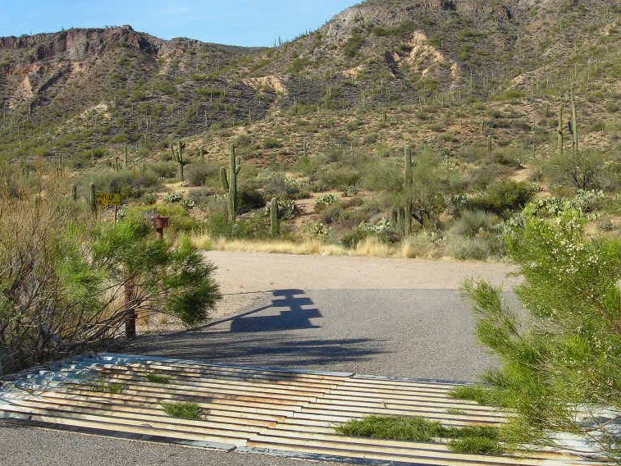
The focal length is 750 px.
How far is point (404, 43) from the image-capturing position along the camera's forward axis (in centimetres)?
6433

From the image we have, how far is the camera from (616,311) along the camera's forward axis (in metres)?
4.45

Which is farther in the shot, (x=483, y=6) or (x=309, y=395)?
(x=483, y=6)

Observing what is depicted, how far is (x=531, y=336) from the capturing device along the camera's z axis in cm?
496

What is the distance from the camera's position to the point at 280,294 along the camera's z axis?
14.6 metres

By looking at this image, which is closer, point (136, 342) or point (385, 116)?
point (136, 342)

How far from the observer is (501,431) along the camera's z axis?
201 inches

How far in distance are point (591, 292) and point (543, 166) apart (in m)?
29.3

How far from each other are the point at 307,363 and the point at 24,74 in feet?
221

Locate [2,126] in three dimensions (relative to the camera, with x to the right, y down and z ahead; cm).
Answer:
(-2332, -804, 5766)

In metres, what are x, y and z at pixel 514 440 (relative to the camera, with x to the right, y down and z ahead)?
(1.33, 1.36, 4.85)

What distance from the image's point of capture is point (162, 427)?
5787mm

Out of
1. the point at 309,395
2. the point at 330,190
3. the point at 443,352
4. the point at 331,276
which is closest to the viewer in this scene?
the point at 309,395

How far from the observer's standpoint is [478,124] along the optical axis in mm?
46753

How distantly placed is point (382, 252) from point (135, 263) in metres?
14.0

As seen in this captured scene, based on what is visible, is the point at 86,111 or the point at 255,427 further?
the point at 86,111

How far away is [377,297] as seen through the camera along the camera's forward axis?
551 inches

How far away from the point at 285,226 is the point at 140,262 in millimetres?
20360

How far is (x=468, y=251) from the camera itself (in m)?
20.5

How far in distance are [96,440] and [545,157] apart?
3498 centimetres

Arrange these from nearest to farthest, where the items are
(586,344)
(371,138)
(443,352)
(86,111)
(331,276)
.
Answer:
(586,344) → (443,352) → (331,276) → (371,138) → (86,111)

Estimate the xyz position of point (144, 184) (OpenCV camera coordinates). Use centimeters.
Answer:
(-866, -256, 3962)

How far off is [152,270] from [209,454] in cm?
400
